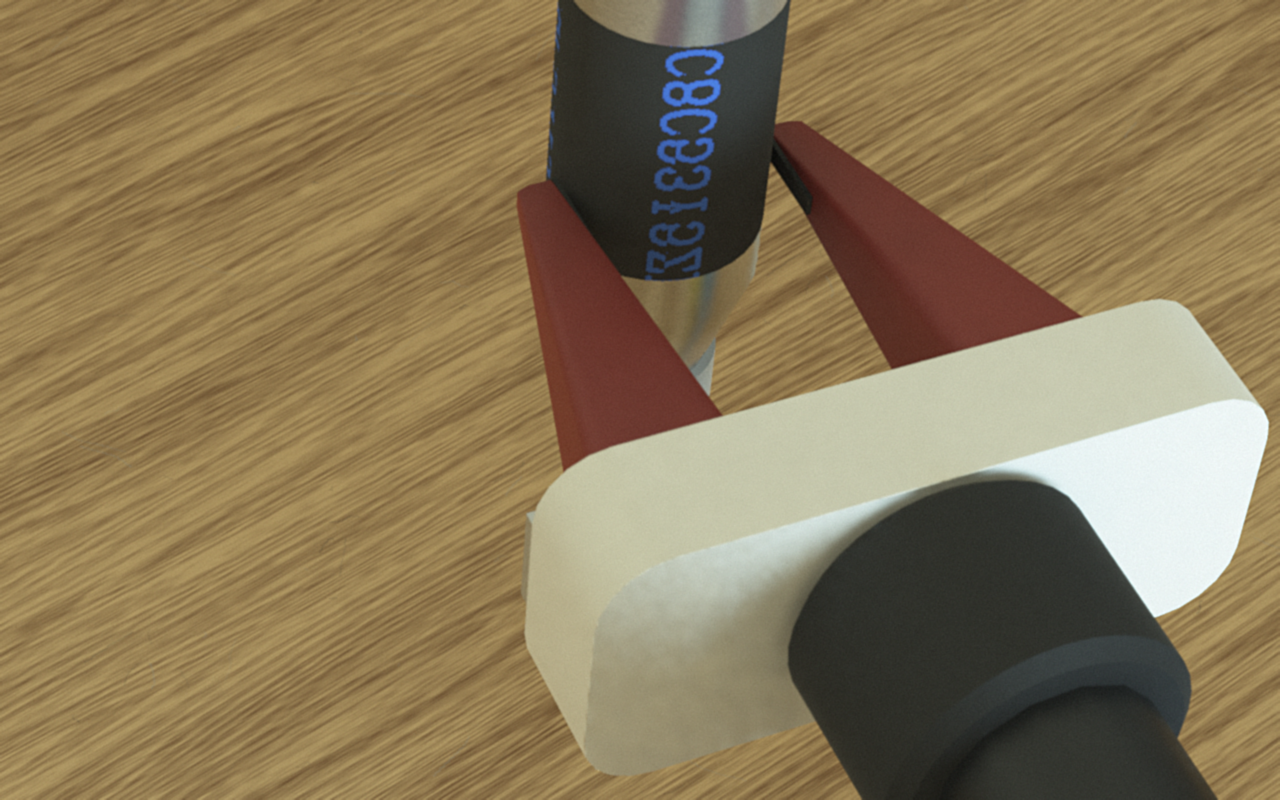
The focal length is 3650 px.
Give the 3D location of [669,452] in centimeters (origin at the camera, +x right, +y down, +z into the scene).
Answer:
(0.5, 0.9, 60.6)

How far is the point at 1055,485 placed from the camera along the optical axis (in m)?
0.62

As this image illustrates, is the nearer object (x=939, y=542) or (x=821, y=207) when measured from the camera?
(x=939, y=542)

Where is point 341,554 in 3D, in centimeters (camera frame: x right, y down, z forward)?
(-8.8, 4.6, 107.7)

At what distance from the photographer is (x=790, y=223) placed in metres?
1.17

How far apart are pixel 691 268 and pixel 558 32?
0.05m

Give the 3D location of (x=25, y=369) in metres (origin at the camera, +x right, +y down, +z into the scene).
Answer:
(-0.190, -0.009, 1.129)

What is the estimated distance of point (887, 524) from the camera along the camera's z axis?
0.60 metres

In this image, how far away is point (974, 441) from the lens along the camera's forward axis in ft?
2.01

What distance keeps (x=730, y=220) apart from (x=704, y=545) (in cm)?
11.1

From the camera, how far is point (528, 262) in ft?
2.22

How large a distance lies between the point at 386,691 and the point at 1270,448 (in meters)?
0.28

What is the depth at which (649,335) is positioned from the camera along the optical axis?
2.131ft

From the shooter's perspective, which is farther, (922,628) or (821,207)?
(821,207)

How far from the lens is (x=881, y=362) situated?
113.1 centimetres

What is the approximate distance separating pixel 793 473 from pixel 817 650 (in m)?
0.03

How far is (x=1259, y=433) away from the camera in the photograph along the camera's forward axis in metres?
0.64

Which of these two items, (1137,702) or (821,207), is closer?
(1137,702)

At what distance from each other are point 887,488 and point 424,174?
602mm

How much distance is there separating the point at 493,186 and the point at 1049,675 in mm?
625

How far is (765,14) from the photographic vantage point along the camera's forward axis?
2.144 ft
